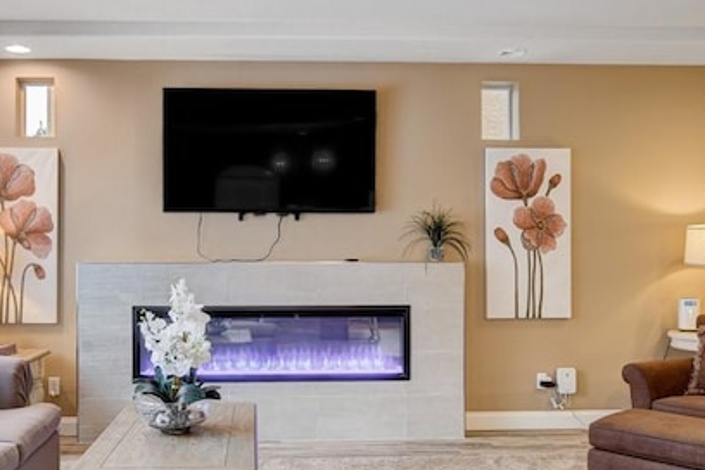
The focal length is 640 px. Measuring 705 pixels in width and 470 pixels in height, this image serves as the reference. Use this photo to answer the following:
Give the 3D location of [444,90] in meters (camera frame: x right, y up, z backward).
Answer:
(0.65, 1.03, -4.72)

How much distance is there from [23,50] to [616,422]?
4.15 meters

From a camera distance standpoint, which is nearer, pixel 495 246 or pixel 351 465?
pixel 351 465

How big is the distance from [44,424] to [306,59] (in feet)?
9.57

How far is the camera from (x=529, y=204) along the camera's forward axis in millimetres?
4747

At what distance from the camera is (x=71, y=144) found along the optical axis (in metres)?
4.28

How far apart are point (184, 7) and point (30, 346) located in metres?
2.50

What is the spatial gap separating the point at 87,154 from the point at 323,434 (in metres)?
2.54

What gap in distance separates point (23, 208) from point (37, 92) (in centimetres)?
86

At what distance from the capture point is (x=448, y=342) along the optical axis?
4.46m

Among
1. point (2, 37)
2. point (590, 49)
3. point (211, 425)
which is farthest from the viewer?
point (590, 49)

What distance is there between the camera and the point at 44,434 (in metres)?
2.84

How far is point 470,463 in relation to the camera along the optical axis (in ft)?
12.8

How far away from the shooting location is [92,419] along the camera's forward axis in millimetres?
4032

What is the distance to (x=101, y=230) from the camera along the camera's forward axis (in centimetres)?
429

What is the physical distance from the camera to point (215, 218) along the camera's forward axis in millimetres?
4414

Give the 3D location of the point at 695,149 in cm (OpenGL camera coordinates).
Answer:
(247, 61, -500)

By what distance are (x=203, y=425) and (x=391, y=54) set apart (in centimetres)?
289

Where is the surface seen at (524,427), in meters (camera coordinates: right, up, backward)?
(1.22, -1.39, -4.71)

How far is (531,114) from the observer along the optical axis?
190 inches

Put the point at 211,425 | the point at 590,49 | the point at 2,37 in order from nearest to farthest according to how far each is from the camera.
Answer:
the point at 211,425, the point at 2,37, the point at 590,49

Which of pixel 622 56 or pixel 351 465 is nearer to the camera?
pixel 351 465

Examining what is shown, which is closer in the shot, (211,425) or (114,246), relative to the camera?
(211,425)
